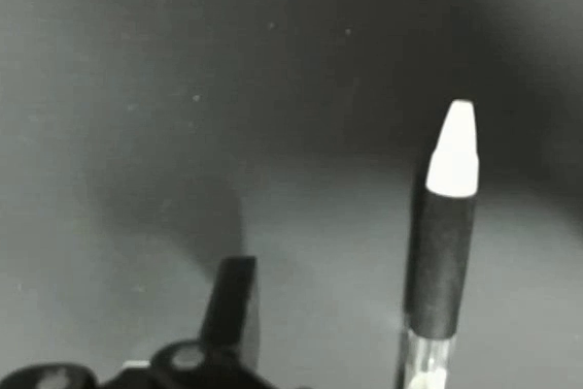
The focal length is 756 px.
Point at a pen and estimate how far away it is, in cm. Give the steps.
Location: (442, 265)
Edge pixels: (404, 277), (465, 283)
Size in pixels = sqrt((465 - 404)**2 + (283 - 277)**2) = 61 px
Real size ~ 1.4 cm
Distance = focal length * real size / size in pixels = 756 * 1.4 / 61 = 17.4 cm
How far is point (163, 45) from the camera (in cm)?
15.4
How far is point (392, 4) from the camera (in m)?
0.153
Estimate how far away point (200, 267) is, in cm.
17.3
